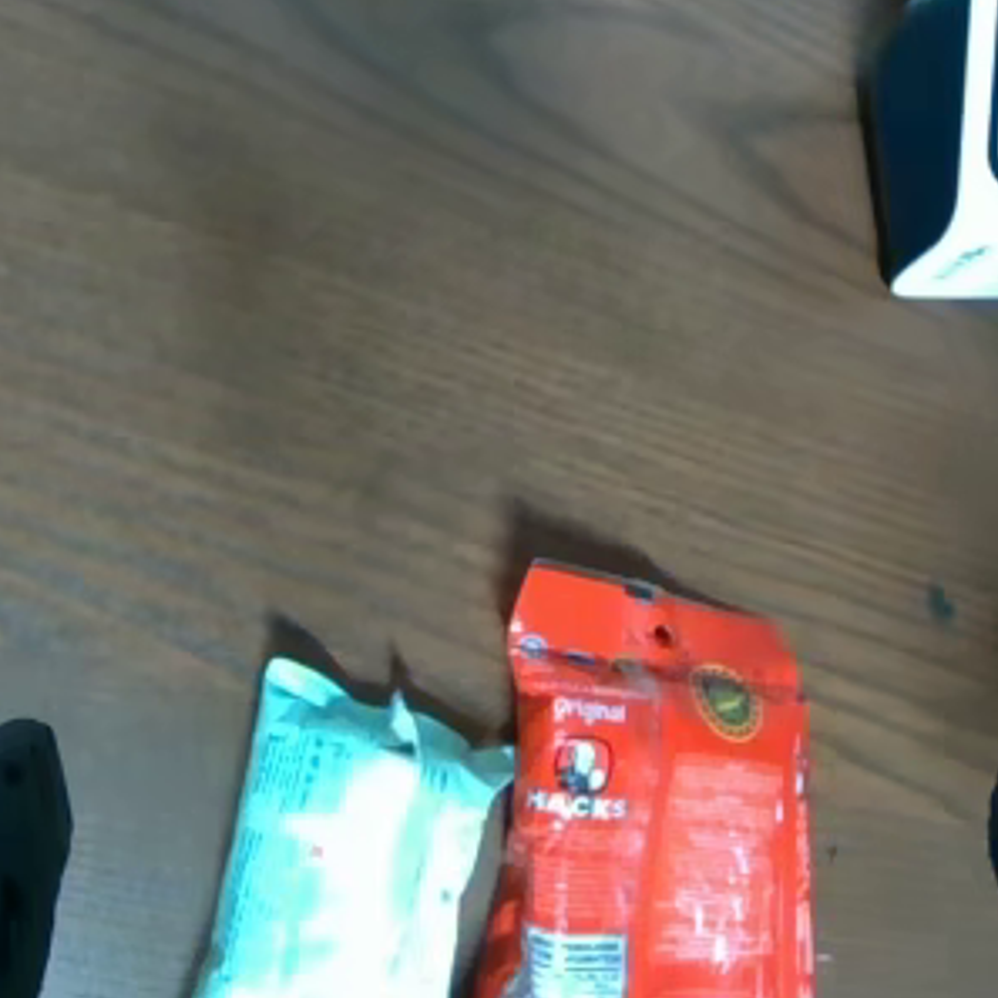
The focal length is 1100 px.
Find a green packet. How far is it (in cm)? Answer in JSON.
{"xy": [367, 781], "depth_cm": 31.8}
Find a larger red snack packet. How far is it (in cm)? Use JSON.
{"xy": [653, 905], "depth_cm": 33.3}
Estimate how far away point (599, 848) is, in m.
0.328
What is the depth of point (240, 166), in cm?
37.3
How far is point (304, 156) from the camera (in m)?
0.381
